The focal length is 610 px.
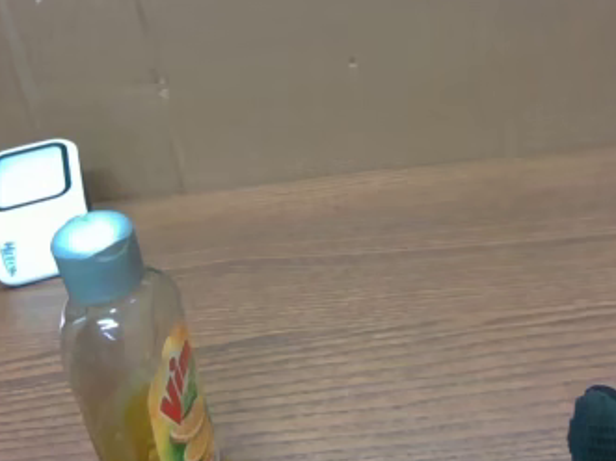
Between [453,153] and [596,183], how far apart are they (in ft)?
0.459

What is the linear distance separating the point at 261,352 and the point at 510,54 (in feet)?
1.237

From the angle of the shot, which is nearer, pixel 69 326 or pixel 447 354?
pixel 69 326

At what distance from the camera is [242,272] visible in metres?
0.496

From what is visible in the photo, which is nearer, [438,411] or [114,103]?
[438,411]

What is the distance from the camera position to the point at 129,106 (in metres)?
0.616

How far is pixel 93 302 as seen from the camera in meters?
0.224

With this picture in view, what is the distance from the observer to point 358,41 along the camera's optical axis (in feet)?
1.887

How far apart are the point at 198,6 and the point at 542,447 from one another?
0.465 metres

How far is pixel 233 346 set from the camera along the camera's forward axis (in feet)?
1.352

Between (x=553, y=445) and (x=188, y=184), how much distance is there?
457 mm

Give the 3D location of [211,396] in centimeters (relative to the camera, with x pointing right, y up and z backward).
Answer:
(-5.9, -10.1, -37.3)

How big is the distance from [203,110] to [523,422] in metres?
0.427

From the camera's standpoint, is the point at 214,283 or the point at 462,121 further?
the point at 462,121

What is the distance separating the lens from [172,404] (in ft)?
0.806

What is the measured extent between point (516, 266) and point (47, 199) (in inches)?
15.32

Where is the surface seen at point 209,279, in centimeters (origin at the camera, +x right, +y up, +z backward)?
(-8.0, -3.9, -49.1)

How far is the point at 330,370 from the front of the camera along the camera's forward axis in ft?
1.247

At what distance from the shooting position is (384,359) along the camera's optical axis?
0.382m

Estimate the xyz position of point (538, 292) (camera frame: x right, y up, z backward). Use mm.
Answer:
(157, -42, -421)

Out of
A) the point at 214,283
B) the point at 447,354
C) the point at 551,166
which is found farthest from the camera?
the point at 551,166

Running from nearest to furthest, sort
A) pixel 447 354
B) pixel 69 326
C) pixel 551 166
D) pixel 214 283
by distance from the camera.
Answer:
1. pixel 69 326
2. pixel 447 354
3. pixel 214 283
4. pixel 551 166

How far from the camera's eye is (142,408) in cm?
23.9
